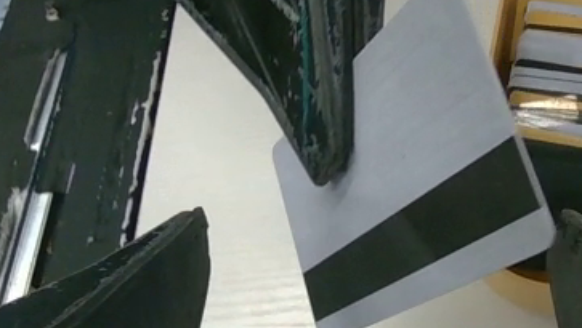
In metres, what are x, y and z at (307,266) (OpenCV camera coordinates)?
(0.005, 0.025, 0.173)

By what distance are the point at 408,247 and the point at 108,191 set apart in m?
0.276

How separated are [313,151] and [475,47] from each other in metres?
0.051

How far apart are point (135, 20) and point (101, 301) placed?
0.374 metres

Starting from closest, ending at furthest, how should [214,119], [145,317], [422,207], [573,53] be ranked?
[145,317] < [422,207] < [573,53] < [214,119]

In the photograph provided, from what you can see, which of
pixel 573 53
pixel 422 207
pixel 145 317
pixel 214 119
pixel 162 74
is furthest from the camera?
pixel 162 74

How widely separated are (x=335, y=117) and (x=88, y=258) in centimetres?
25.0

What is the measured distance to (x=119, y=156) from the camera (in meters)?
0.397

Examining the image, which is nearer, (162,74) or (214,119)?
(214,119)

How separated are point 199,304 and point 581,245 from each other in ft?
0.251

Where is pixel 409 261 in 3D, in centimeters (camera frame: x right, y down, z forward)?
(2.4, 2.0, 13.8)

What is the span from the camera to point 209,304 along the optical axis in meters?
0.337

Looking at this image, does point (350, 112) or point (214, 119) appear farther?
point (214, 119)

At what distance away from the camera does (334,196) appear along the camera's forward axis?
161 millimetres

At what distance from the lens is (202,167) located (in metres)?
0.379

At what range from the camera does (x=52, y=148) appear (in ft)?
1.348

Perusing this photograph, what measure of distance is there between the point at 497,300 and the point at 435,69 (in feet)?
0.653

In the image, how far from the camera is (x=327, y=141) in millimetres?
152

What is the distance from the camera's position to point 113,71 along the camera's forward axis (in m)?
0.431

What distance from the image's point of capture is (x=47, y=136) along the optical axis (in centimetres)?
41.5

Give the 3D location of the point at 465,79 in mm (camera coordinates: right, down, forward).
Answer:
(31, -15, 120)

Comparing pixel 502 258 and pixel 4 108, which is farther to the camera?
pixel 4 108

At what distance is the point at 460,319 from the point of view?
29.9cm
